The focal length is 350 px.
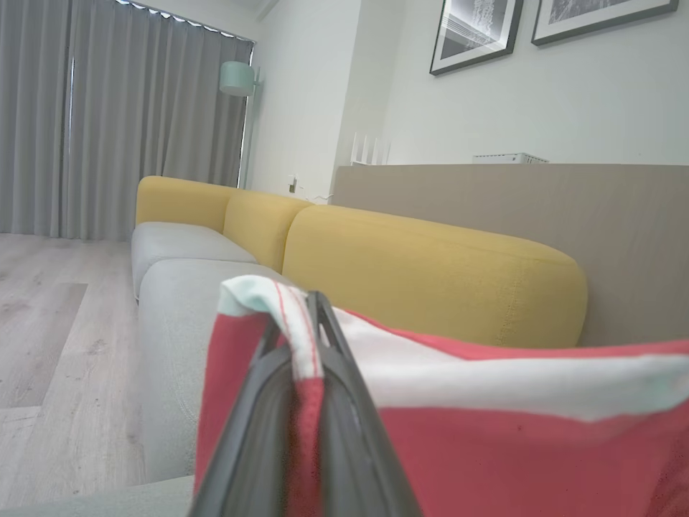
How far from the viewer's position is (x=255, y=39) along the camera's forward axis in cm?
328.3

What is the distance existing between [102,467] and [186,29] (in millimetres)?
3510

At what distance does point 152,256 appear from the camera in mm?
1451

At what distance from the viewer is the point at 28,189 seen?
257.3 centimetres

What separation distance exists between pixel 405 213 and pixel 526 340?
773mm

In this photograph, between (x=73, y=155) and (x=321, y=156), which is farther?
(x=73, y=155)

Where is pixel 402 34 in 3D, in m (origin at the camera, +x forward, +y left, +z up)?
(1.969, -0.307, 1.208)

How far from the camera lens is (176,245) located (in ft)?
5.293

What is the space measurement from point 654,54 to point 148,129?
3309mm

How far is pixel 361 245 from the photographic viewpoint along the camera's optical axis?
3.759 ft

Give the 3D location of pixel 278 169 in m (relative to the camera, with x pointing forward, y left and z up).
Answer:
(2.574, 0.486, 0.654)

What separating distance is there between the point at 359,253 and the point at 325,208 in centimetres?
43.1

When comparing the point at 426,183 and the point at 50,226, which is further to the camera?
the point at 50,226

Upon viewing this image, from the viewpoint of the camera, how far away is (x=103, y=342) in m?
1.258

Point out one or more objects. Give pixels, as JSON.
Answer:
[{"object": "garment", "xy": [522, 431]}]

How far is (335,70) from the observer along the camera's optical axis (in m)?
1.983

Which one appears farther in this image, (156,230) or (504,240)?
(156,230)

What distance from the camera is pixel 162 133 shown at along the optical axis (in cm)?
305.3
